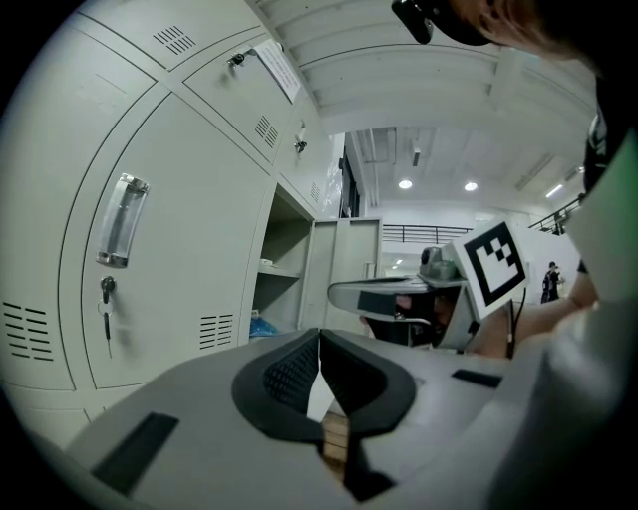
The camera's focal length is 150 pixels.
[request] I'm trying to tell which is farther from the camera, point x=393, y=189 or point x=264, y=130.
[reply] Point x=393, y=189
[request] Distance of point x=256, y=169 from camera < 70 centimeters? (yes/no)
[reply] Yes
[request] Compare the depth of point x=217, y=174 and point x=394, y=231; which is closer to the camera?
[reply] Point x=217, y=174
[request] In this picture, how far from the camera is point x=240, y=131? (in centimetres)
[reply] 23.4 centimeters
[request] Please report the distance between the lens and point x=407, y=351. (in centimetres)
[reply] 6.3 centimeters
[request] Point x=407, y=351 from point x=256, y=169, distance? (in centimetres)
[reply] 37.6 centimeters
